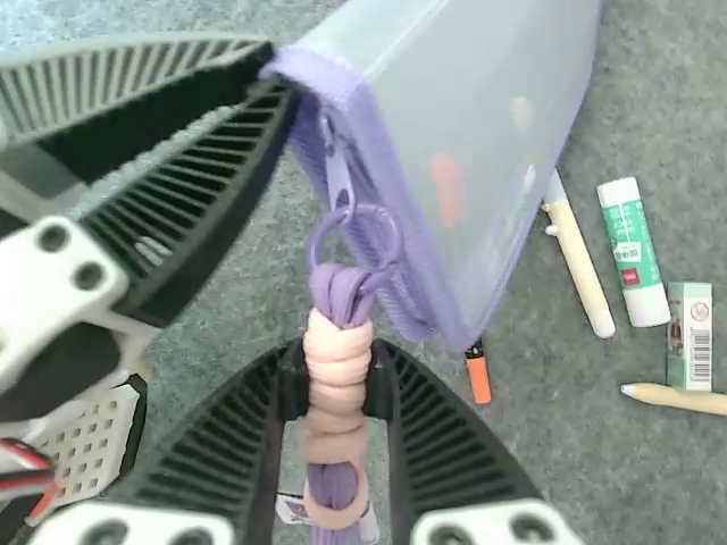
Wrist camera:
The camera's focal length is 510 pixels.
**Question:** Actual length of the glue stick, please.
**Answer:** Estimated 0.080 m.

